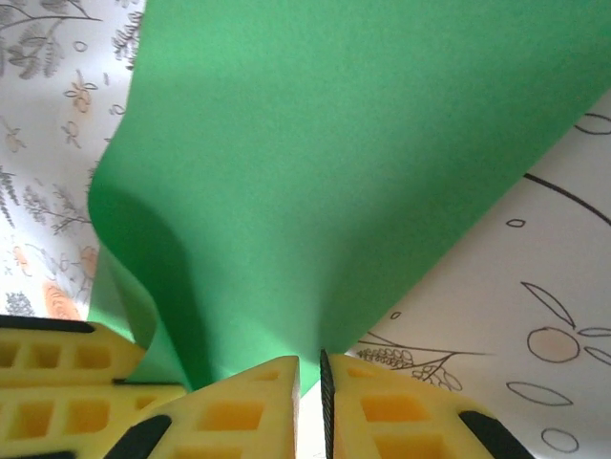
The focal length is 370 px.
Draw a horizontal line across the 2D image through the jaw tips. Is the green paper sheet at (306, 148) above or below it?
above
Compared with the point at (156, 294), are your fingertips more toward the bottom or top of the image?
bottom
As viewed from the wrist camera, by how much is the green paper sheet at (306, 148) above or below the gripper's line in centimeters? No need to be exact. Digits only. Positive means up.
+5
